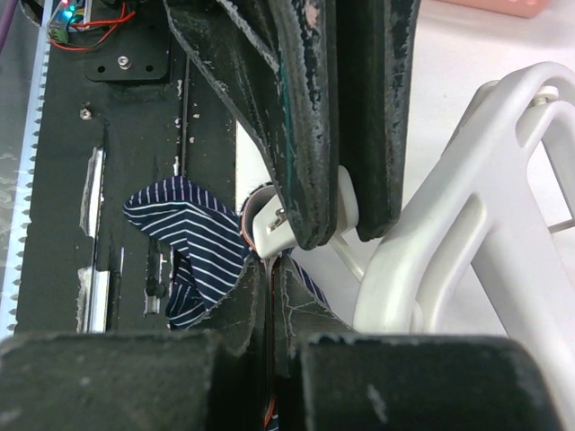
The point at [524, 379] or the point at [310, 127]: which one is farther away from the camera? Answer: point at [310, 127]
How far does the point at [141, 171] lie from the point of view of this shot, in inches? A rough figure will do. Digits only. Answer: 12
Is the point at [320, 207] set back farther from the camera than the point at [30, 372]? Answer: Yes
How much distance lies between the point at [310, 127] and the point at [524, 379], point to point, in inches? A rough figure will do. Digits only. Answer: 2
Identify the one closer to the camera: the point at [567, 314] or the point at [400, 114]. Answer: point at [400, 114]
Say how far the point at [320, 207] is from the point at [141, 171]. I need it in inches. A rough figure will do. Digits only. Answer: 10
